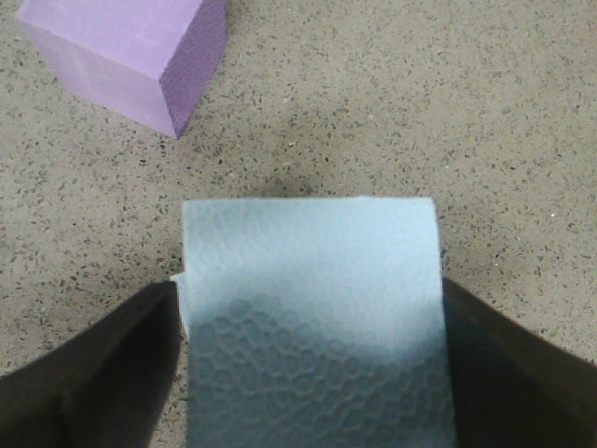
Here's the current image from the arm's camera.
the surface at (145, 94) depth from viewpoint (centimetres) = 19.3
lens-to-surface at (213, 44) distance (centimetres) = 22.0
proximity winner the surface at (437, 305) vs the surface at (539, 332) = surface at (437, 305)
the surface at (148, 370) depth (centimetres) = 9.3
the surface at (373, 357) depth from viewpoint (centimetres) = 9.3
